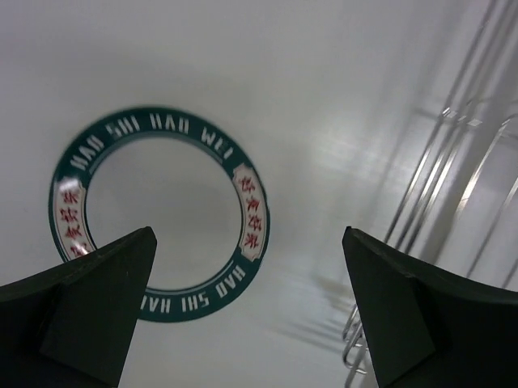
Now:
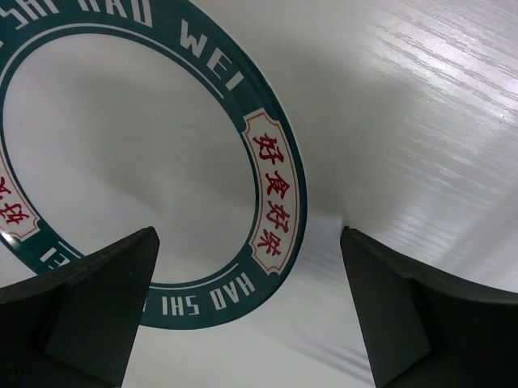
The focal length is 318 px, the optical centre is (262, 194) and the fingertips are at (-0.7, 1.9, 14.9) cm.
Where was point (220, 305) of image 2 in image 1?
[223, 293]
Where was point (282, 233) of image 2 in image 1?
[258, 231]
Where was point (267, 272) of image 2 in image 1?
[251, 260]
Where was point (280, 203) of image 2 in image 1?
[255, 214]
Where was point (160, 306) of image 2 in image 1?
[180, 306]
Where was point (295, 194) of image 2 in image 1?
[263, 206]
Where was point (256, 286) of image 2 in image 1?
[246, 271]
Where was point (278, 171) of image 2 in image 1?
[252, 196]
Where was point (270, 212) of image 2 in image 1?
[250, 221]
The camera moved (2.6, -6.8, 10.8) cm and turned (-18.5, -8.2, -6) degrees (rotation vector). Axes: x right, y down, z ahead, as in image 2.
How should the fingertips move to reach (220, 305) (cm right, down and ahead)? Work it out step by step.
In image 1: (223, 293)
Lens distortion: small
Corrected for the turn = (223, 293) rotated by (18.5, 8.2, 6) degrees = (265, 185)
Shift in y = 185 − 305 = -120 px
Pixels from centre = 185 − 194 = -9 px
Depth = (focal length × move down − pixels from centre × move ahead) / shift = (318 × (-6.8) − (-9) × 10.8) / (-120) = (-2162.4 − (-97.2)) / (-120) = -2065.2 / (-120) = 17.2 cm
Right of the camera = (x − centre x) × depth / focal length = (220 − 262) × 17.2 / 318 = -2.3 cm
Down from the camera = (y − centre y) × depth / focal length = (305 − 194) × 17.2 / 318 = 6.0 cm
From the fingertips = (right, down, depth) − fingertips = (-2.3, 6.0, 17.2) − (-0.7, 1.9, 14.9) = (-1.6, 4.1, 2.3) cm
Would closing now pinch that exact spot? no
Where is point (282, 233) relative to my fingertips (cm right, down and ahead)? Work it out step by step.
In image 1: (258, 231)
Lens distortion: small
Corrected for the turn = (258, 231) rotated by (18.5, 8.2, 6) degrees = (306, 129)
Shift in y = 129 − 233 = -104 px
Pixels from centre = 129 − 194 = -65 px
Depth = (focal length × move down − pixels from centre × move ahead) / shift = (318 × (-6.8) − (-65) × 10.8) / (-104) = (-2162.4 − (-702)) / (-104) = -1460.4 / (-104) = 14.0 cm
Right of the camera = (x − centre x) × depth / focal length = (282 − 262) × 14.0 / 318 = 0.9 cm
Down from the camera = (y − centre y) × depth / focal length = (233 − 194) × 14.0 / 318 = 1.7 cm
From the fingertips = (right, down, depth) − fingertips = (0.9, 1.7, 14.0) − (-0.7, 1.9, 14.9) = (1.6, -0.2, -0.9) cm
Would closing now pinch that exact spot? yes
